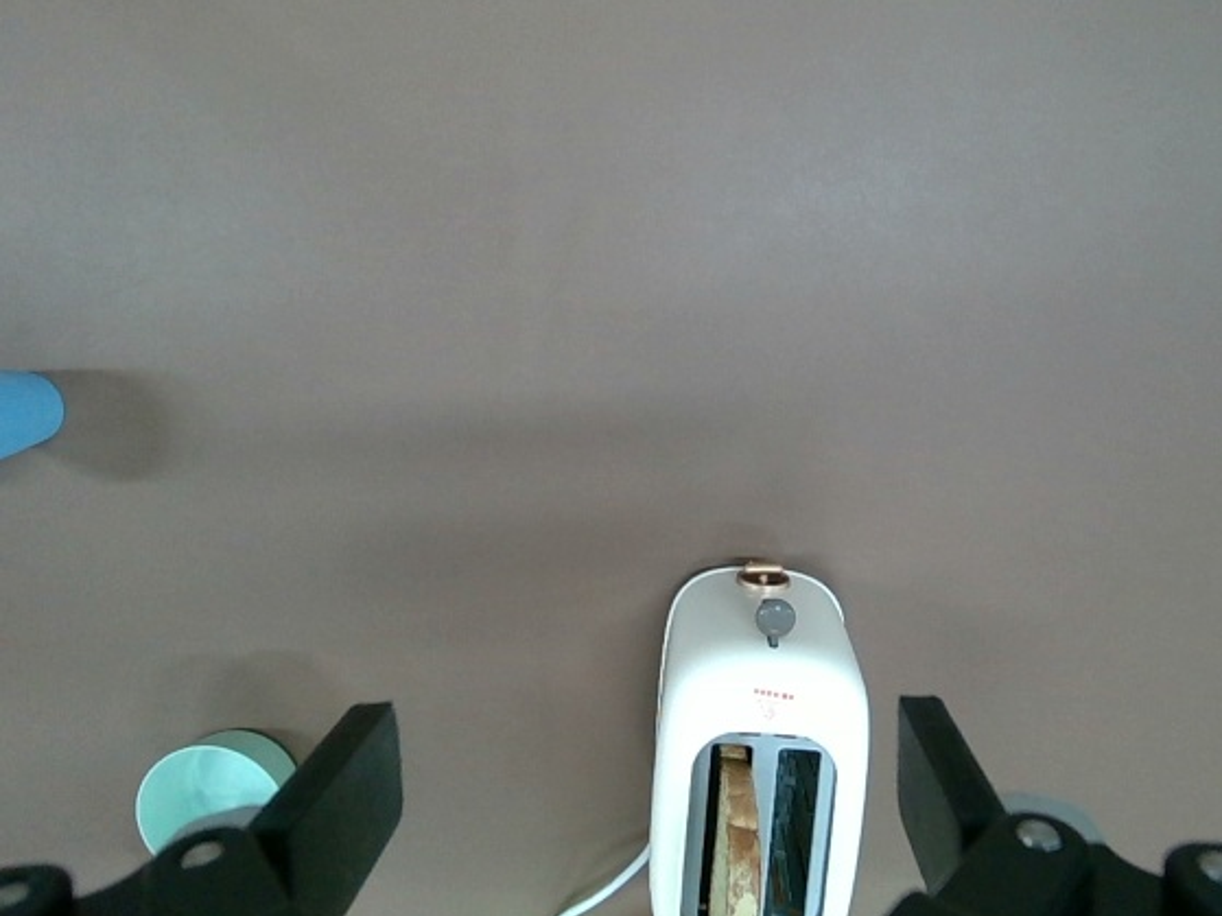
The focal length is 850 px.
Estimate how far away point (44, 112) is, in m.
0.623
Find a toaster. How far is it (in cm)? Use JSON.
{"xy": [761, 742], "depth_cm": 51.3}
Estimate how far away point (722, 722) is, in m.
0.505
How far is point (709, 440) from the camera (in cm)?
64.6
